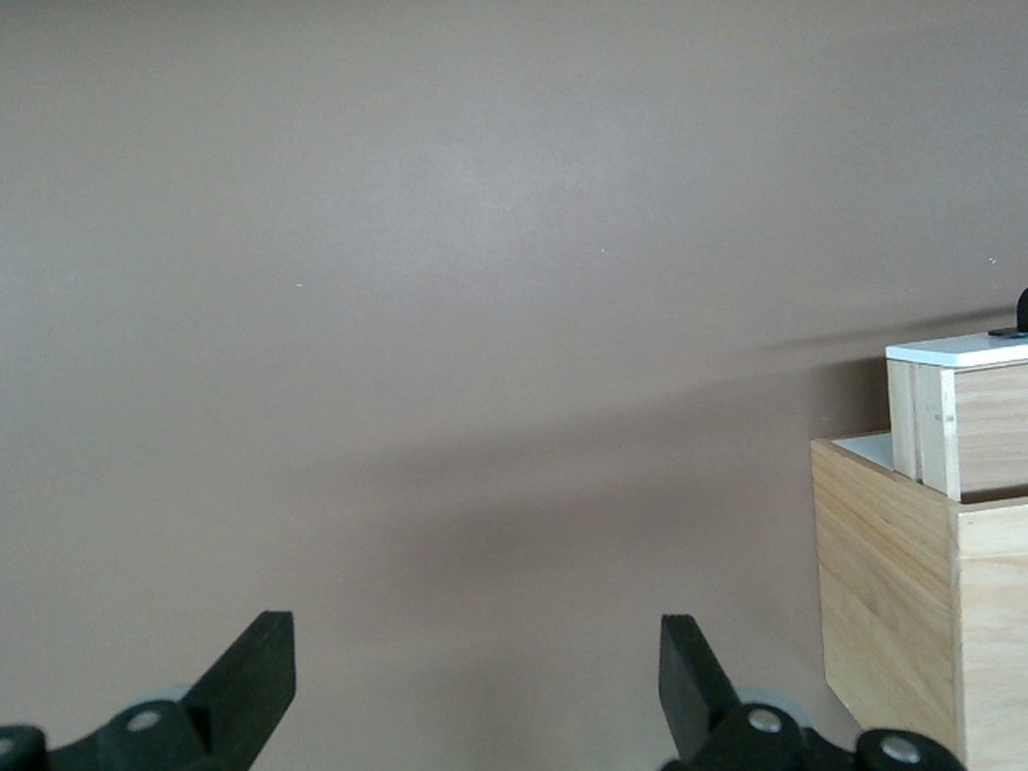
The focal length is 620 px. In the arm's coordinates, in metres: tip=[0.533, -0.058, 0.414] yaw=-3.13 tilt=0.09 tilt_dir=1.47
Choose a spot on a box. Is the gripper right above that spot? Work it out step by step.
Box: at (958, 389)
Where the gripper would land: (512, 378)
Gap right in the picture ≈ 0.286 m
Gap up in the picture ≈ 0.019 m
Picture right, in the arm's axes = (cos(yaw), sin(yaw)) = (cos(-3.13), sin(-3.13)) = (-1.000, -0.012)
Picture up, in the arm's axes = (-sin(yaw), cos(yaw)) = (0.012, -1.000)
Move = gap right * picture right + gap up * picture up = 0.286 * (-1.000, -0.012) + 0.019 * (0.012, -1.000) = (-0.286, -0.022) m
Goal = tip + move = (0.533, -0.058) + (-0.286, -0.022) = (0.247, -0.080) m
Distance to move = sqrt((-0.286)^2 + (-0.022)^2) = 0.287 m
Lined up (within 0.02 m)? 0.287 >= 0.02, so no
